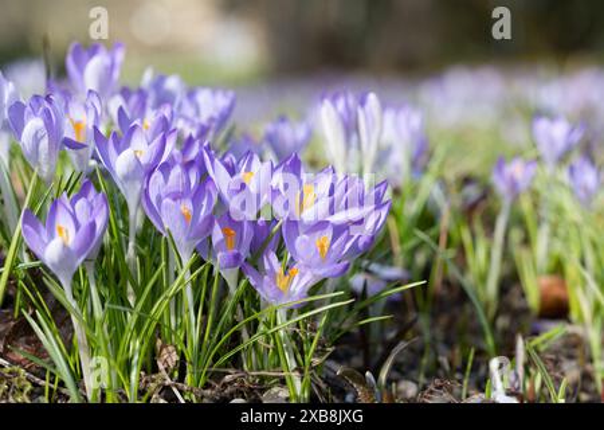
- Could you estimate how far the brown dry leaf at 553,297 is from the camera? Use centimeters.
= 80.7
